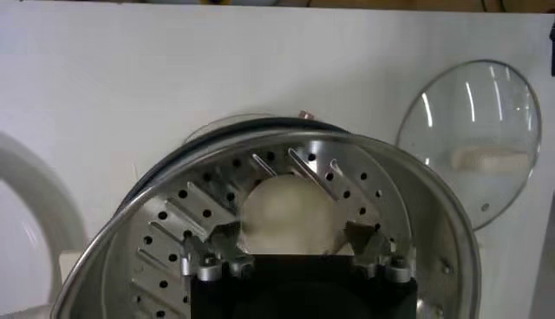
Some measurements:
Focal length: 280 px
Tell me the distance from the viewpoint to the lid. Round it. around 0.46 m
